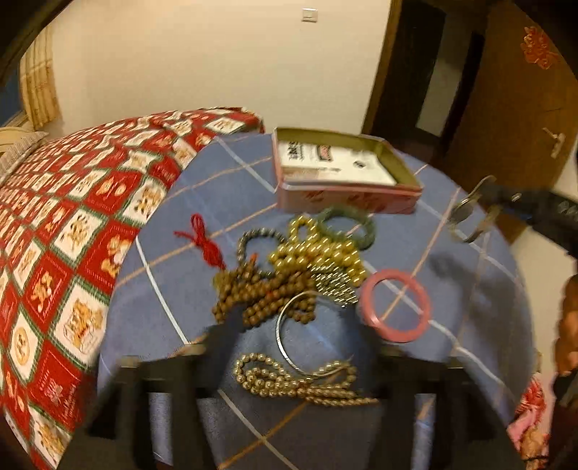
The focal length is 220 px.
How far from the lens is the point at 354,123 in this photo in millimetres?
1256

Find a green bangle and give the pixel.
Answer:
(347,224)

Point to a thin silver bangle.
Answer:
(289, 333)

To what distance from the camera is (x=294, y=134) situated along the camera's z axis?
0.327 meters

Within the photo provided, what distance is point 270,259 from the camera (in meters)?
0.212

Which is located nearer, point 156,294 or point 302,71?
point 156,294

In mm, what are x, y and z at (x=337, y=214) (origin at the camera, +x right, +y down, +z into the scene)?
(56, -42, 264)

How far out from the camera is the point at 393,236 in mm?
259

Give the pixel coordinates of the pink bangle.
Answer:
(396, 306)

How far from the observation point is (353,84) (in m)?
1.043

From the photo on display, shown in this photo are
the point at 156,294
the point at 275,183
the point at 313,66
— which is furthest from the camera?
the point at 313,66

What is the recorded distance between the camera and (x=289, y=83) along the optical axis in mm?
1097

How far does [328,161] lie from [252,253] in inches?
8.66

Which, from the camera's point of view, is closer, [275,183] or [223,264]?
[223,264]

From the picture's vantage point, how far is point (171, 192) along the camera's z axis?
25.8 centimetres

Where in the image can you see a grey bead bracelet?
(260,239)

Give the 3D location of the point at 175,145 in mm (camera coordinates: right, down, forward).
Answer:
(-217, -195, 344)

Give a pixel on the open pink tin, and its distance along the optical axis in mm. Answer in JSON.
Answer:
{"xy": [347, 197], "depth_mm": 253}

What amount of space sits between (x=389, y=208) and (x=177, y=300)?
272mm

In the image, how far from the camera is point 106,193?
25.1 cm

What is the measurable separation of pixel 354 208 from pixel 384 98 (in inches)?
116.10

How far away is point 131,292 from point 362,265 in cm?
23.2

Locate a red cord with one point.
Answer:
(206, 242)
